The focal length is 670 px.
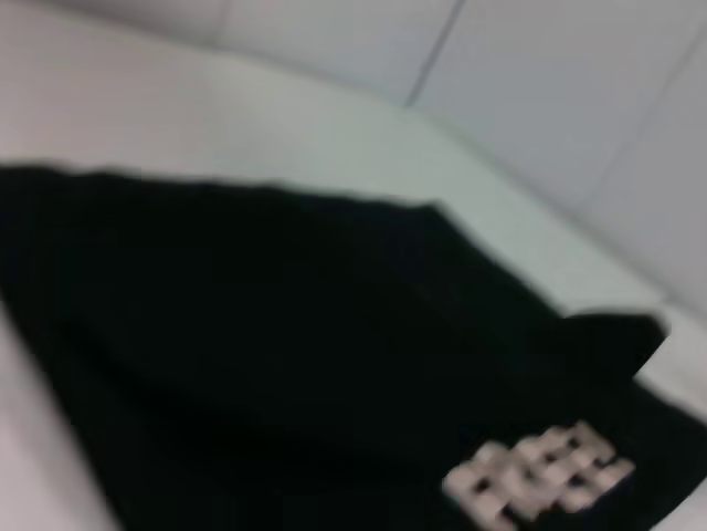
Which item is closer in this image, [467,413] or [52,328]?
[52,328]

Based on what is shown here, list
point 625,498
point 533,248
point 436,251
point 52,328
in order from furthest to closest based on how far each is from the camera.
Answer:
point 533,248, point 436,251, point 625,498, point 52,328

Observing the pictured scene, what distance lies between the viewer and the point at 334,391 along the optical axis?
41.0cm

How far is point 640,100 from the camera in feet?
3.169

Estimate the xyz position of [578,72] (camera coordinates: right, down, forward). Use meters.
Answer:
(0.352, -0.299, 1.030)

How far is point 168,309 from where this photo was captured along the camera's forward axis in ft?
1.349

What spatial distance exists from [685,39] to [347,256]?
2.114 ft

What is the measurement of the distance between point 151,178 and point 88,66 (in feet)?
0.777

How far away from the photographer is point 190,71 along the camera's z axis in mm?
860

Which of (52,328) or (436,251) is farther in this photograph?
(436,251)

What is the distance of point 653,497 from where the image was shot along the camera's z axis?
46.4cm

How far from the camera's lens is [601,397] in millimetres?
561

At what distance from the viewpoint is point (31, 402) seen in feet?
1.017

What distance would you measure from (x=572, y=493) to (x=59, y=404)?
30.6 centimetres

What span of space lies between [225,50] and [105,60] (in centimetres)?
28.5

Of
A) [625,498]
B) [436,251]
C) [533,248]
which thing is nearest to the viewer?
[625,498]

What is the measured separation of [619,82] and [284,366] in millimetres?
793

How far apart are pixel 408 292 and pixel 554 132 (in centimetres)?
60.0

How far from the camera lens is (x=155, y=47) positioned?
88.4 centimetres

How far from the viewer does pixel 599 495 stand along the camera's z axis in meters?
0.437

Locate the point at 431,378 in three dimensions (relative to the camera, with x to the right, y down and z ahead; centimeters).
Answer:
(6.0, 7.7, 47.3)

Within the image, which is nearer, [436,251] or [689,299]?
[436,251]

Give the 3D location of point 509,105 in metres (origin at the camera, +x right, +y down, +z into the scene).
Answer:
(0.269, -0.270, 1.113)
